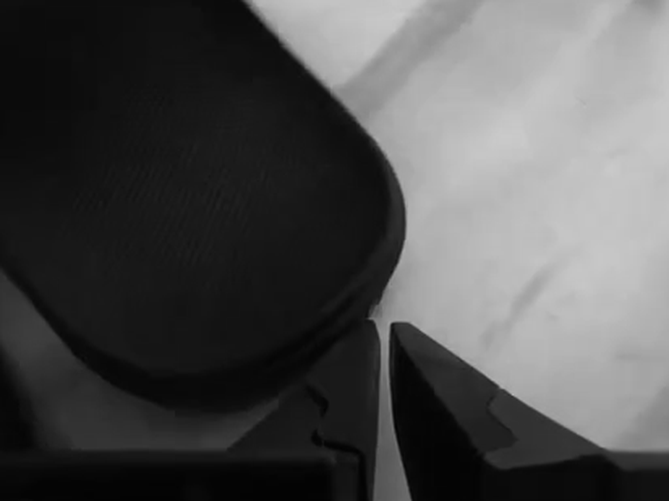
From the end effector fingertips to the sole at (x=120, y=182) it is seven centimetres.
